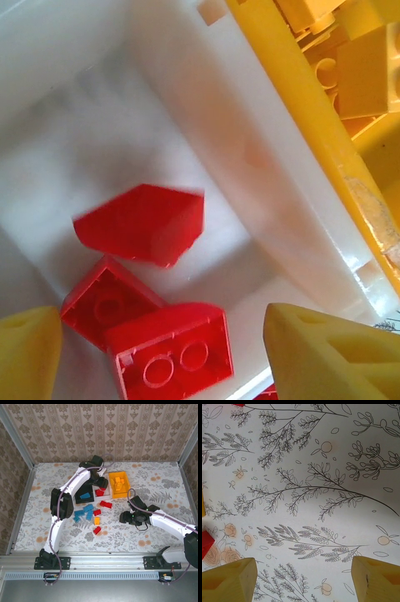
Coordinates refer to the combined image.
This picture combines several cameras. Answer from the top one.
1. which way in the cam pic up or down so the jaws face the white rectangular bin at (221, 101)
up
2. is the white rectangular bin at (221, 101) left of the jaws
No
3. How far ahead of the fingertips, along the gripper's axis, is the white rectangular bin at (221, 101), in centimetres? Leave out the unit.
3.1
